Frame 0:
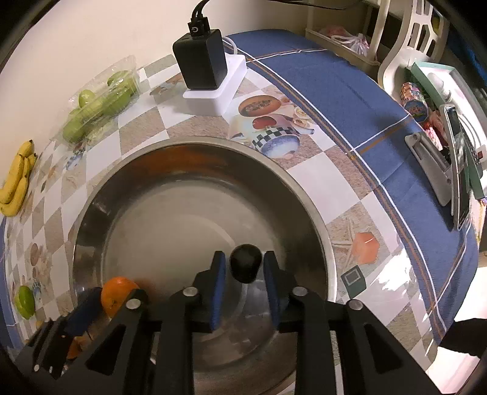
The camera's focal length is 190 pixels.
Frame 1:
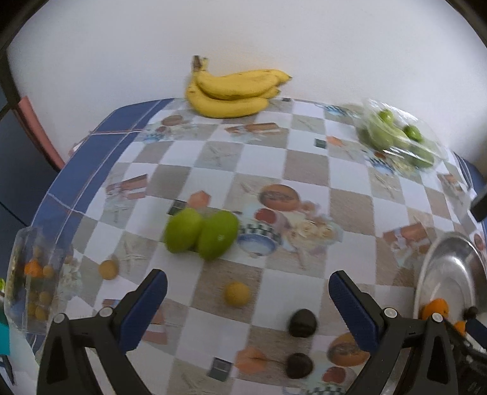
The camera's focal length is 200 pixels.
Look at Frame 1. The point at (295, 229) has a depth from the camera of 8.7 inches.
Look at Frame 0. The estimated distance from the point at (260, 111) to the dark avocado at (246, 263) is 6.7 inches.
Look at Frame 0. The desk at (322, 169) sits 6.6 inches from the camera.
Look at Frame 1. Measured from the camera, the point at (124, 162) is 12.7 inches away.
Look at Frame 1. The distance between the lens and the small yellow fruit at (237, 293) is 6.5 inches.
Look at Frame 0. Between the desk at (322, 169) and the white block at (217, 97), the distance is 5.2 inches.
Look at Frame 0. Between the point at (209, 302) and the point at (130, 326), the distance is 1.4 inches.
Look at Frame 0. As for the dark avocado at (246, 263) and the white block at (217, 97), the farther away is the white block.
